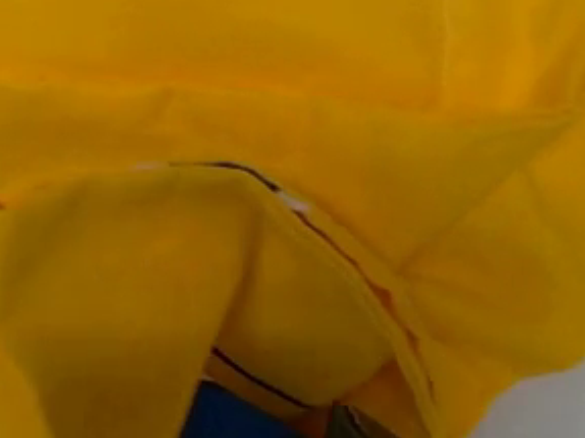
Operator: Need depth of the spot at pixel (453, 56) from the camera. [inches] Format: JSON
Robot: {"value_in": 9.1}
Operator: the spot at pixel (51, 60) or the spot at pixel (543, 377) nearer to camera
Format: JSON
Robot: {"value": "spot at pixel (51, 60)"}
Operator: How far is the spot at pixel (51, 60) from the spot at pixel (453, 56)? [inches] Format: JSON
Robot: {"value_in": 4.2}
